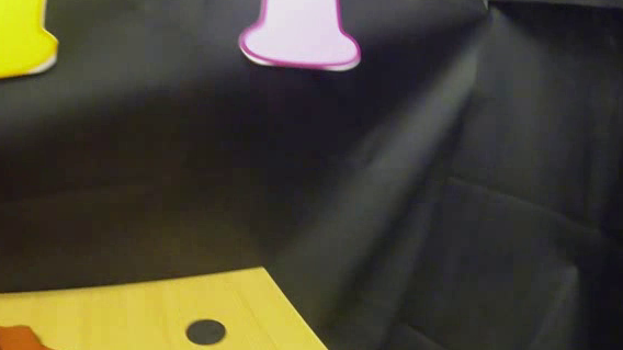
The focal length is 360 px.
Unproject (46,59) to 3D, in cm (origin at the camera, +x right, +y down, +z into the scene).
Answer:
(-30.7, -16.9, 31.1)

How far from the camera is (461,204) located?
682 mm

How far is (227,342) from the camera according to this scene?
1.247 ft

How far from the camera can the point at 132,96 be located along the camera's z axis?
38.9 centimetres

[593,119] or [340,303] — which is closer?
[593,119]

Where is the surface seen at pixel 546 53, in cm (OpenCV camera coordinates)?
(46.9, -29.8, 56.1)

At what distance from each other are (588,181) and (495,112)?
248 millimetres

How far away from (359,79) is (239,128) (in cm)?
21.9

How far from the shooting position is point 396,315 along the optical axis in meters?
0.737

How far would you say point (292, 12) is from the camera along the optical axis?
47.4 cm

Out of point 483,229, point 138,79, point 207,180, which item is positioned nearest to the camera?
point 138,79

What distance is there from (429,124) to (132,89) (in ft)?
1.706

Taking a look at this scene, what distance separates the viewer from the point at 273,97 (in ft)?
1.623

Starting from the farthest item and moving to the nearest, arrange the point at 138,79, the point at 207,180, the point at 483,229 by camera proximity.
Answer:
the point at 483,229
the point at 207,180
the point at 138,79

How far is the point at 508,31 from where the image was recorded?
2.043 feet

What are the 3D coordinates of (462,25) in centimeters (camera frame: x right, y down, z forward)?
(31.2, -36.6, 63.8)

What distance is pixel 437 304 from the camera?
0.673m

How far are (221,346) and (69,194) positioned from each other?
296mm

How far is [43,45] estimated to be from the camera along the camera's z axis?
0.302 m

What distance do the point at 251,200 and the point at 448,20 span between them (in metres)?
0.550

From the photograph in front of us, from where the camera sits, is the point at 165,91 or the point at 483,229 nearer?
the point at 165,91

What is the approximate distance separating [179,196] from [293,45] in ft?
0.966

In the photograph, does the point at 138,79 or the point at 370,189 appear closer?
the point at 138,79
